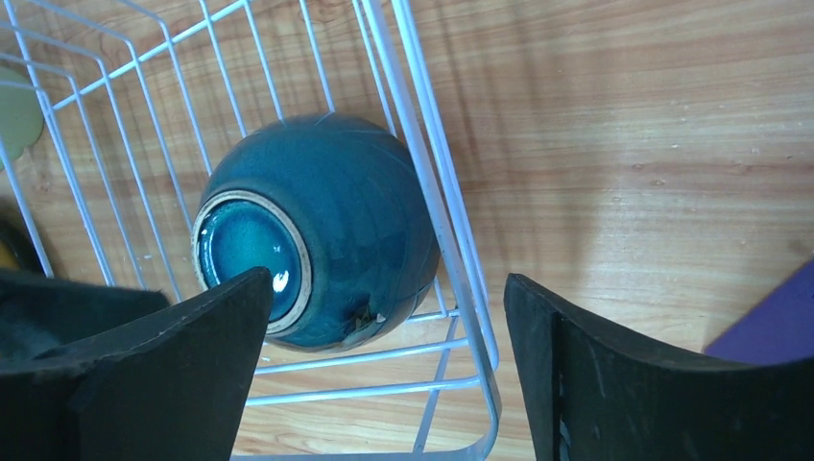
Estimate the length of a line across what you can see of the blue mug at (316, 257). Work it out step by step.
Physical size ≈ 10.3 cm
Endpoints: (275, 124), (345, 349)
Size in pixels = sqrt((345 - 275)^2 + (349 - 124)^2) = 236 px
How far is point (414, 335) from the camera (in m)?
0.25
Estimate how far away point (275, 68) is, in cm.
25.2
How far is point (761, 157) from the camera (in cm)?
17.7
